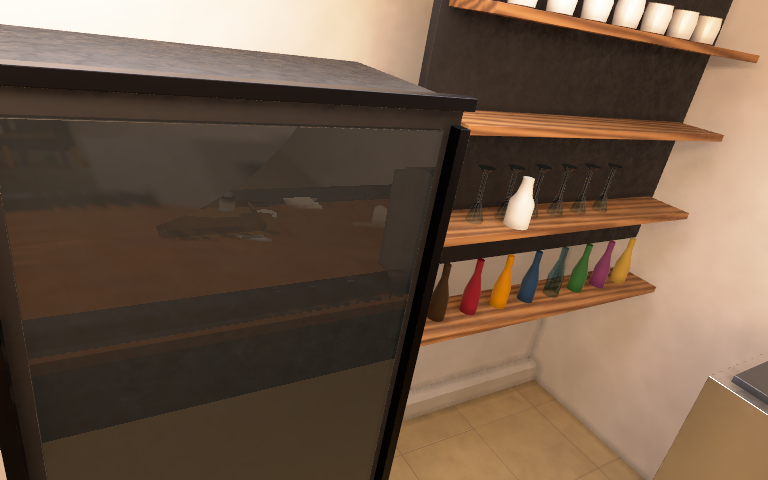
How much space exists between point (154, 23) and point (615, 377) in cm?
284.4

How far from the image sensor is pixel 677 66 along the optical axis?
2.186 meters

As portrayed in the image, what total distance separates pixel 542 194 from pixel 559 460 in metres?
1.629

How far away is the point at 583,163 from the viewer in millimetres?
2160

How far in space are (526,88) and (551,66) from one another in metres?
0.125

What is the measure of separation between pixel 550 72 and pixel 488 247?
704 millimetres

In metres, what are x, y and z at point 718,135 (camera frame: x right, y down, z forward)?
(1.436, -0.449, 2.197)

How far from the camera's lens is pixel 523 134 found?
1610 mm

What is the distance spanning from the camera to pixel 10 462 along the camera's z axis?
97.2cm

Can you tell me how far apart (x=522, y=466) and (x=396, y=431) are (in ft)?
5.077

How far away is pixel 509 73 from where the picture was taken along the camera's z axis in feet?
5.725

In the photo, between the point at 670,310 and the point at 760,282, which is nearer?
the point at 760,282

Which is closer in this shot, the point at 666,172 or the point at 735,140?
the point at 735,140

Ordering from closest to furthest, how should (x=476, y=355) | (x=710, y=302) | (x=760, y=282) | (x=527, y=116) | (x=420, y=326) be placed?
(x=420, y=326)
(x=527, y=116)
(x=760, y=282)
(x=710, y=302)
(x=476, y=355)

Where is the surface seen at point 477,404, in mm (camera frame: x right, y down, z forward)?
(577, 1015, 3156)

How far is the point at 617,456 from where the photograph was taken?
295.1cm

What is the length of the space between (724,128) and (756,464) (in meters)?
1.675

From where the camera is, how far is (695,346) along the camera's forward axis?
99.68 inches

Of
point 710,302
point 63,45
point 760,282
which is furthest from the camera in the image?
point 710,302

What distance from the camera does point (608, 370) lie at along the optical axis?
2969mm

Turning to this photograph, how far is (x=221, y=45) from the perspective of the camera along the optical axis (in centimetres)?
166.5

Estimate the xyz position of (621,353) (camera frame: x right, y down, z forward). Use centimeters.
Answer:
(134.0, 64.1, 288.7)

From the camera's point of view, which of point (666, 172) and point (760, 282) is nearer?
point (760, 282)
